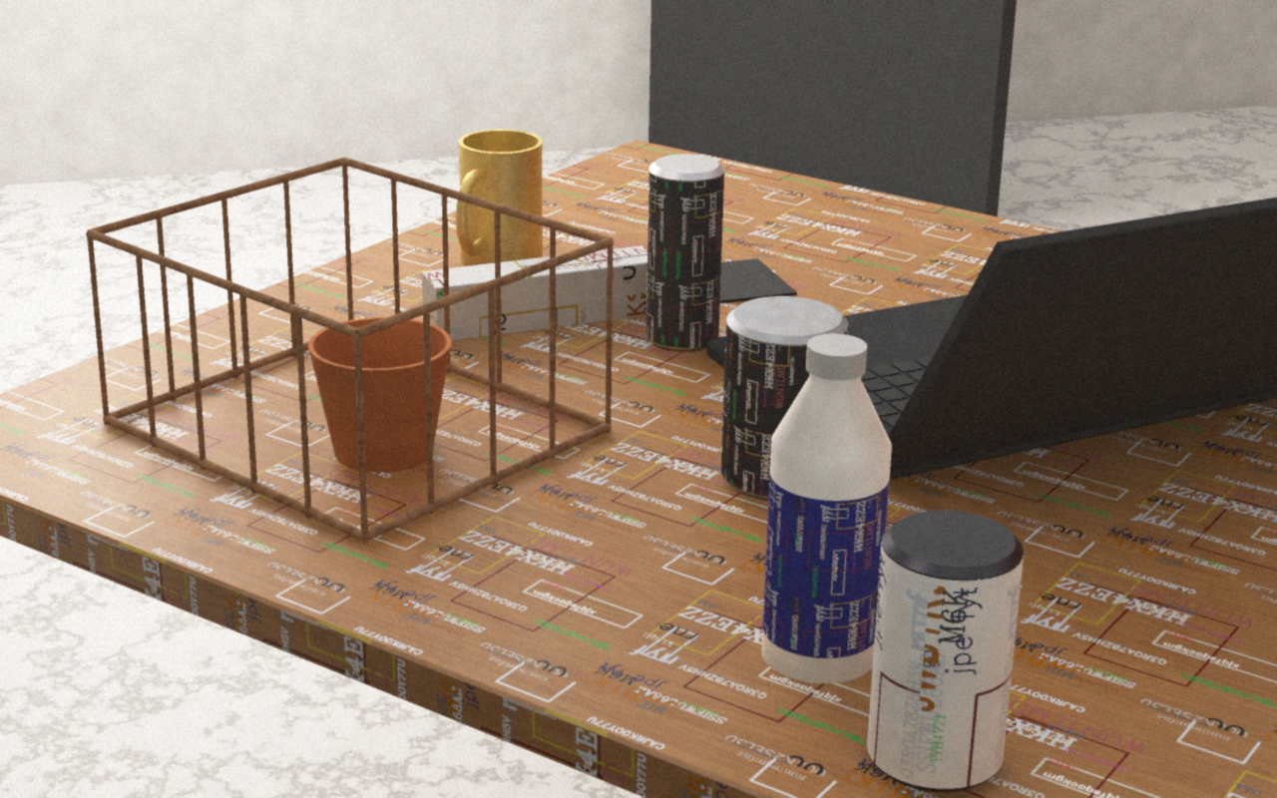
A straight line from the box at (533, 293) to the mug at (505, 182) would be thirteen centimetres long.
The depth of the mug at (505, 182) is one hundred sixty-three centimetres.
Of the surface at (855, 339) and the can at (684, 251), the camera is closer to the surface at (855, 339).
